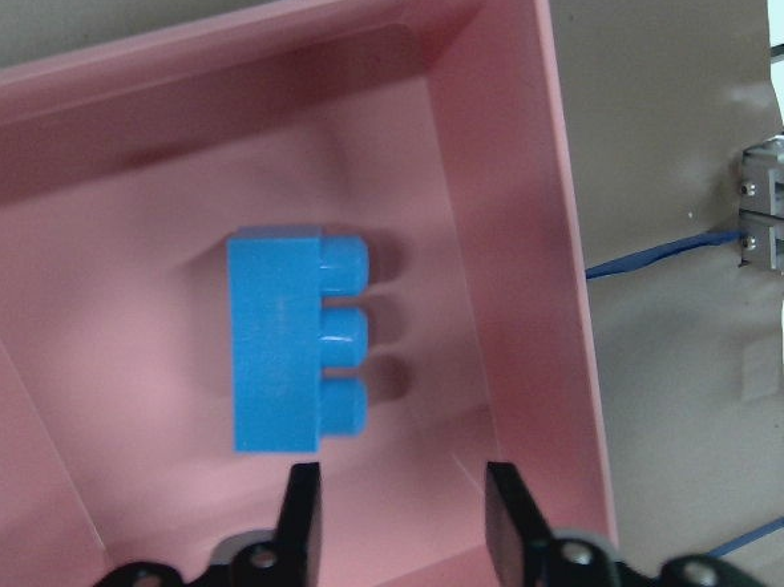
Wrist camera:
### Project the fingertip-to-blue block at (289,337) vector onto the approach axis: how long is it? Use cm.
Close to 11.0 cm.

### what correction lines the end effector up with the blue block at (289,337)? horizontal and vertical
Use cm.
Just 4.5 cm to the left and 1.6 cm up.

